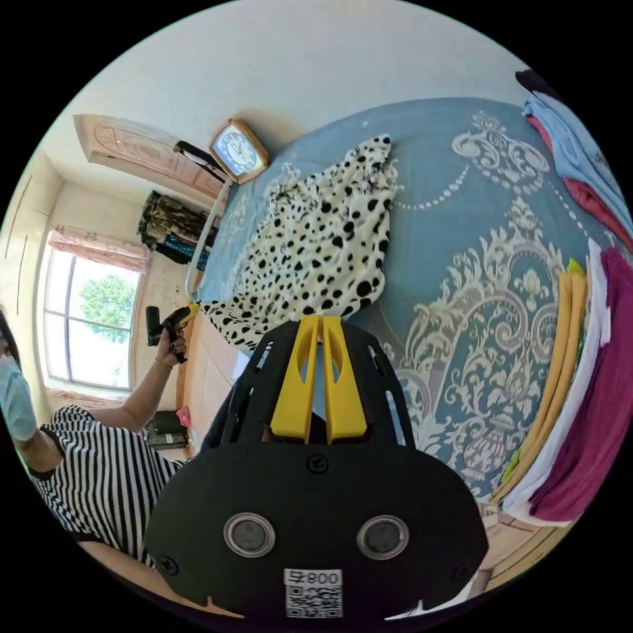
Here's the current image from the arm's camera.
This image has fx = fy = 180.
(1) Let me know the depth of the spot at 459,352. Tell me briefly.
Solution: Estimated at 22.5 centimetres.
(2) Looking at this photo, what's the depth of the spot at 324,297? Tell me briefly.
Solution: About 39.2 centimetres.
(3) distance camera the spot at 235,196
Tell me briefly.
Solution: Approximately 101.7 centimetres.
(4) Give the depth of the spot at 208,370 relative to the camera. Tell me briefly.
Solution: 226.9 centimetres.
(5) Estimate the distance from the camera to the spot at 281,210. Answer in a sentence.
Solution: It's 57.4 centimetres away.
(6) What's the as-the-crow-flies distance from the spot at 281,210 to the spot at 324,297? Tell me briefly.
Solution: Estimated: 41.0 centimetres.
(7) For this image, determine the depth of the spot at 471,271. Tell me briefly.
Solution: 22.7 centimetres from the camera.
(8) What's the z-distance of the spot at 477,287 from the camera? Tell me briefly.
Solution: 21.9 centimetres, roughly.
